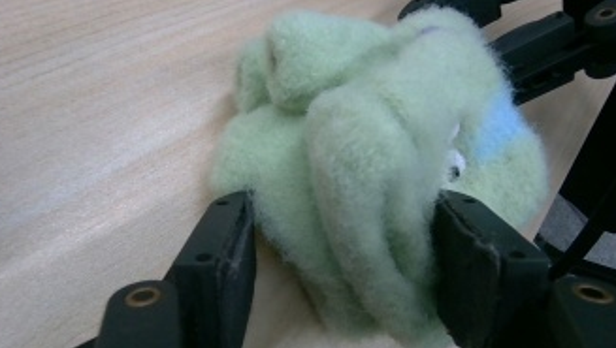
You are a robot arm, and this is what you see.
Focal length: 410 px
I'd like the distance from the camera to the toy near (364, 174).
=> Approximately 0.088 m.
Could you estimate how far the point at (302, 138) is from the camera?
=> Approximately 0.096 m.
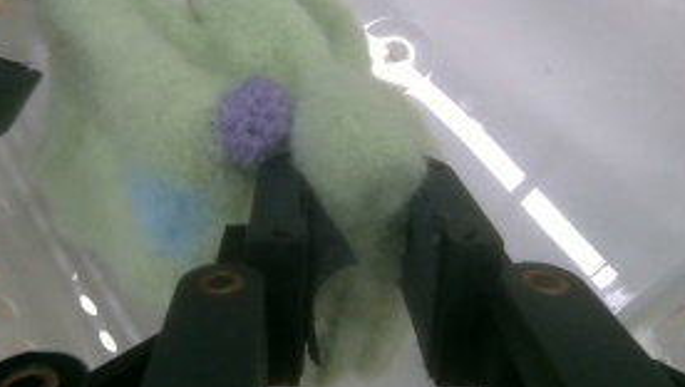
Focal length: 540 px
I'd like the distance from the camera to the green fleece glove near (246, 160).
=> Approximately 0.088 m.
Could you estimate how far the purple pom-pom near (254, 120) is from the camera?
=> Approximately 0.088 m.
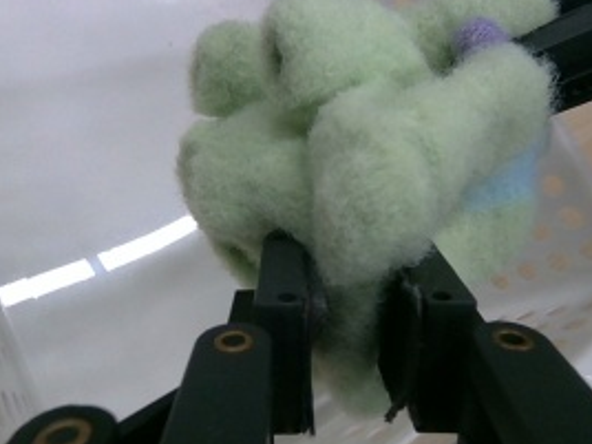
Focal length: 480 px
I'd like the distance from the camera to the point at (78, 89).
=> Approximately 0.201 m.
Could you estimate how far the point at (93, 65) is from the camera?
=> Approximately 0.208 m.
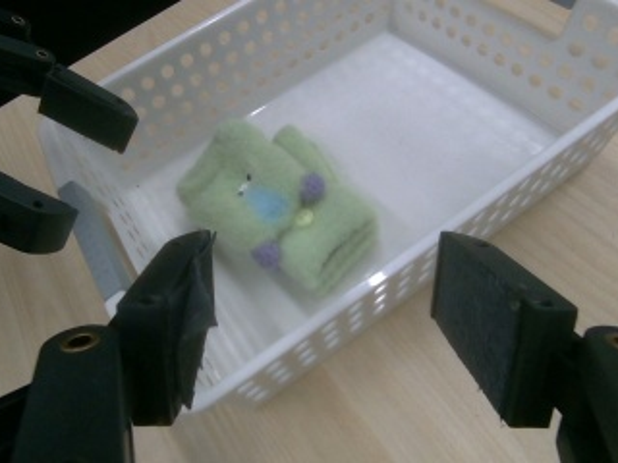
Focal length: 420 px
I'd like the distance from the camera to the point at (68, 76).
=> Approximately 0.176 m.
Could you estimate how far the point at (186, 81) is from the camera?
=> Approximately 0.285 m.
